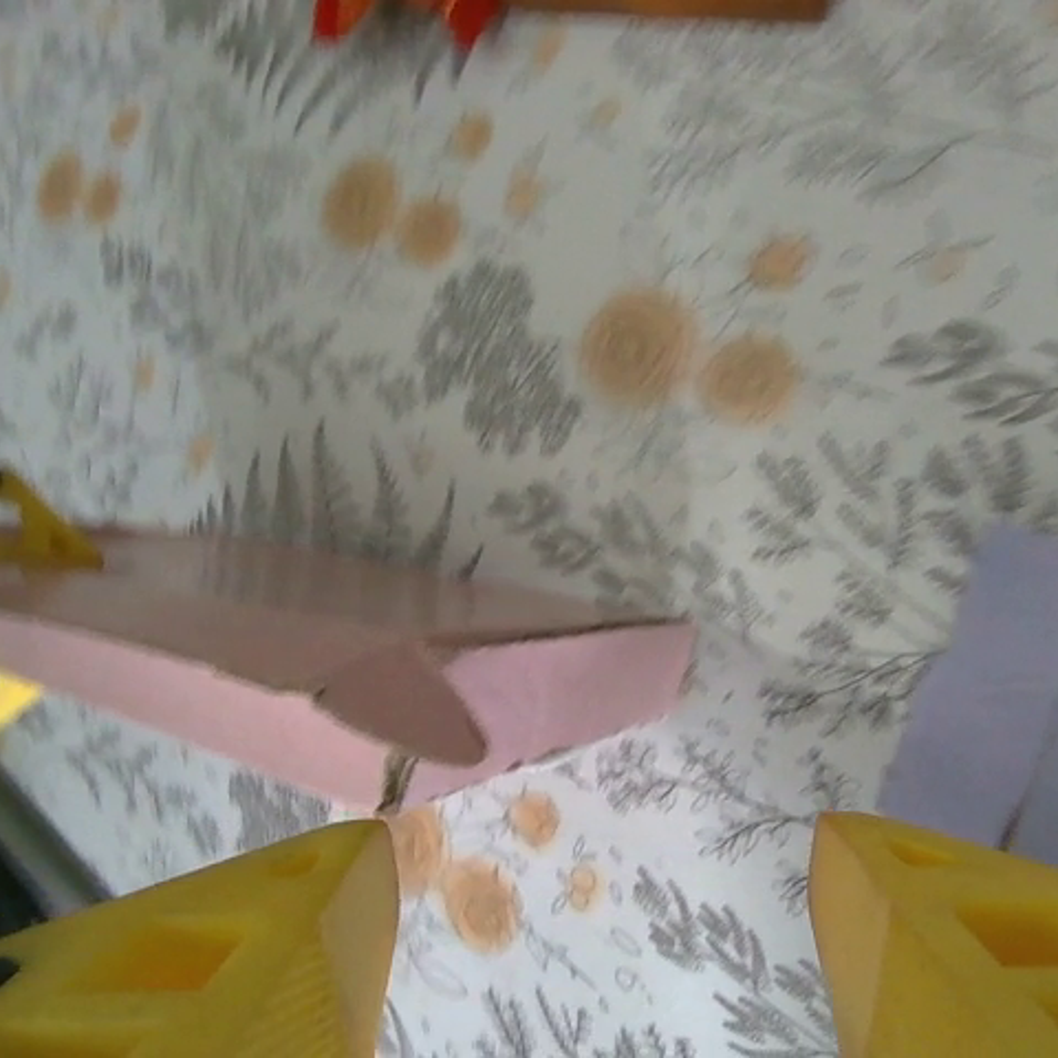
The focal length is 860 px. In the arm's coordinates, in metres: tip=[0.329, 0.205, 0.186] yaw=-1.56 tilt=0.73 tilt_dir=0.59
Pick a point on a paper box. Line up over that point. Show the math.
Paper box: pixel (373, 684)
Spot straight below the gripper: (861, 731)
Offset right in the picture: about -0.055 m
Offset up in the picture: about 0.018 m
Picture right, in the arm's axes = (cos(yaw), sin(yaw)) = (cos(-1.56), sin(-1.56)) = (0.011, -1.000)
Picture up, in the arm's axes = (-sin(yaw), cos(yaw)) = (1.000, 0.011)
Move = offset right * picture right + offset up * picture up = -0.055 * (0.011, -1.000) + 0.018 * (1.000, 0.011) = (0.017, 0.055) m
Target = tip + move = (0.329, 0.205) + (0.017, 0.055) = (0.346, 0.260) m
Length of the move = sqrt(0.017^2 + 0.055^2) = 0.058 m
Lined up already (within 0.02 m)? 0.058 >= 0.02, so no
